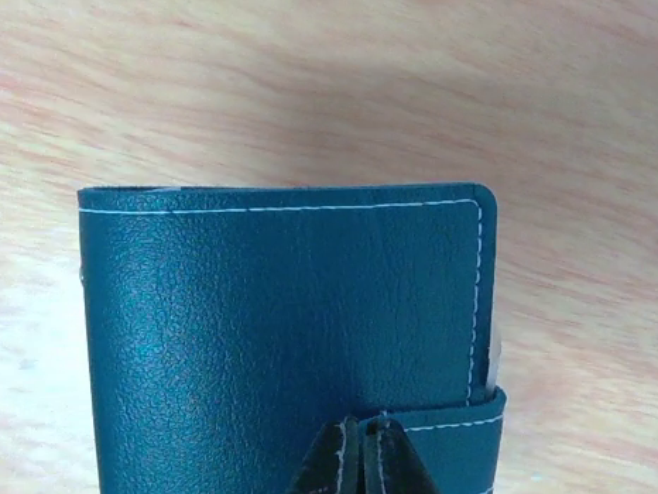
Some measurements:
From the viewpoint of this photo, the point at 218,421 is 9 centimetres away.
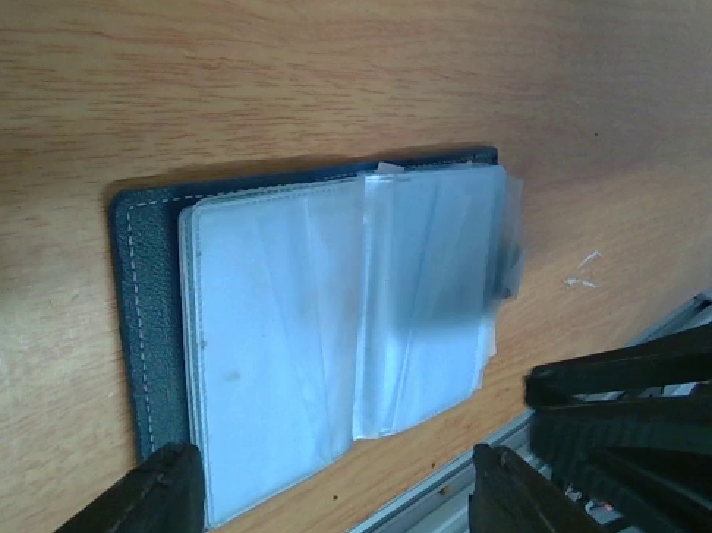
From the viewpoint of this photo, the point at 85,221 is 12 centimetres away.
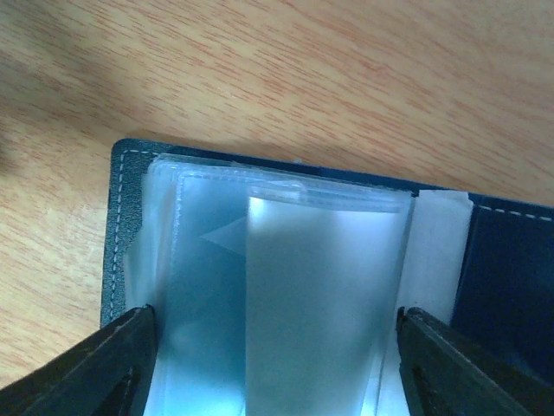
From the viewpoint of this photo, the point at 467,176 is 10 centimetres away.
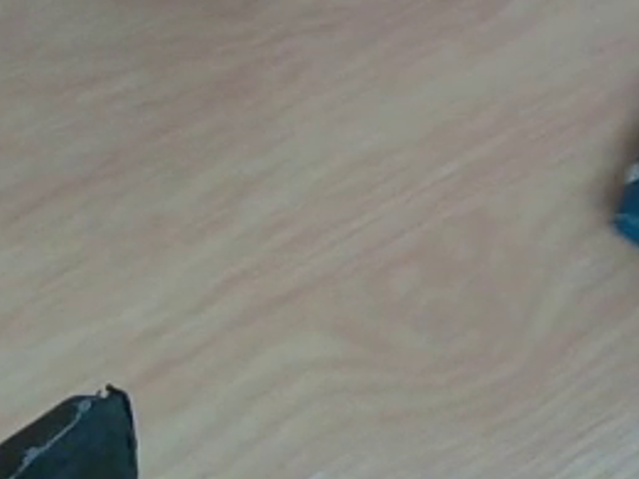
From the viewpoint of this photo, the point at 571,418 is 25 centimetres away.
